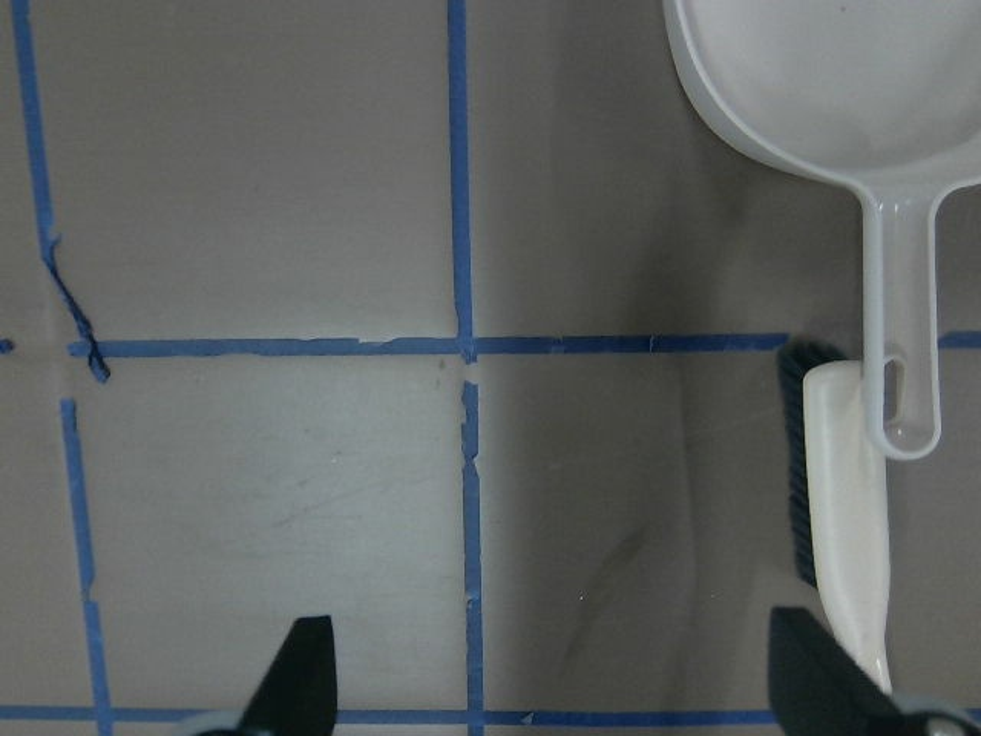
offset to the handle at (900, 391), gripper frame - Right by 17.4 centimeters / up by 2.8 centimeters / forward by 17.4 centimeters.
